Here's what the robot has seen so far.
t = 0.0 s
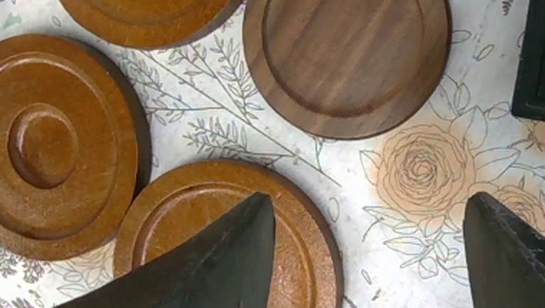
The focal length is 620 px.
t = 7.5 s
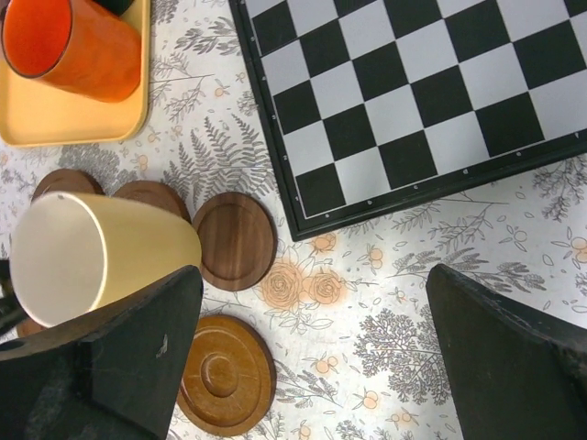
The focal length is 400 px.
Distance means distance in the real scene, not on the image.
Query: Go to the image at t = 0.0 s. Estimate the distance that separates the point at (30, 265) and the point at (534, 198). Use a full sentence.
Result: The straight-line distance between the point at (30, 265) and the point at (534, 198) is 251 mm.
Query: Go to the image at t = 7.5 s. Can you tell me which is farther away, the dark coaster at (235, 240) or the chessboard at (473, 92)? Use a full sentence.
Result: Looking at the dark coaster at (235, 240) and the chessboard at (473, 92), the one further back is the dark coaster.
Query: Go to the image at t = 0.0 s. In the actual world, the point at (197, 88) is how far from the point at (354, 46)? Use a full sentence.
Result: Measured in 3D, the distance from the point at (197, 88) to the point at (354, 46) is 78 mm.
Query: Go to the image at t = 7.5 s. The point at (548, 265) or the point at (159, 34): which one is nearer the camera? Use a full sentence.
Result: The point at (548, 265) and the point at (159, 34) differ in depth, and the closer of them is the point at (548, 265).
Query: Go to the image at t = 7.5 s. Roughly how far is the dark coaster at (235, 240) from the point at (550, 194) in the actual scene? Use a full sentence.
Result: distance from the dark coaster at (235, 240) to the point at (550, 194) is roughly 253 mm
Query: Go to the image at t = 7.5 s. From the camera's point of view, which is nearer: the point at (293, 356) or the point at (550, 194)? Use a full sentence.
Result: Between the point at (550, 194) and the point at (293, 356), the nearer to the camera turns out to be the point at (550, 194).
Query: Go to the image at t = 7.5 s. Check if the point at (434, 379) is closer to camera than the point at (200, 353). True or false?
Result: true
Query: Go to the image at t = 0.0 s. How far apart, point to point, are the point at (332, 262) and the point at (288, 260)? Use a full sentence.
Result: The distance separating the point at (332, 262) and the point at (288, 260) is roughly 20 mm.
